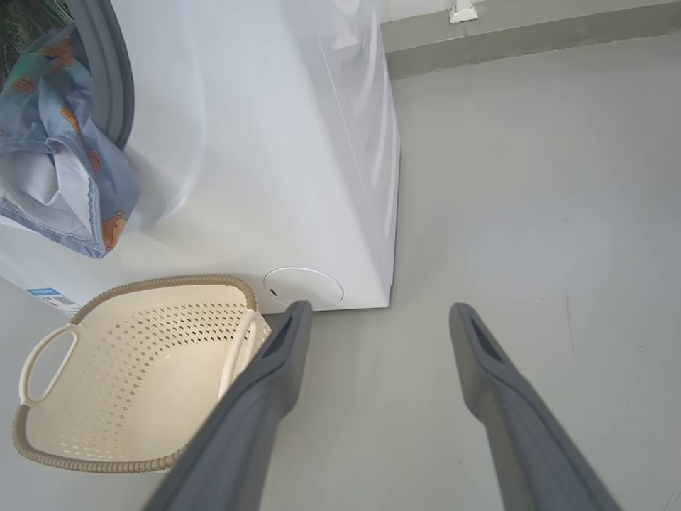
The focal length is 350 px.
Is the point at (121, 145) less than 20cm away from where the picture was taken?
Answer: No
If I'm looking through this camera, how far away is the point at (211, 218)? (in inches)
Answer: 14.0in
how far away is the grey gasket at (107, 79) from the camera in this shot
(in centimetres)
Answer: 27.1cm
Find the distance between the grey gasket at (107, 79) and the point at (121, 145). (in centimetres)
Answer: 6.4cm
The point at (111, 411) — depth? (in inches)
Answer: 18.7in
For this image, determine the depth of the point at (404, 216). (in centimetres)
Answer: 55.3cm
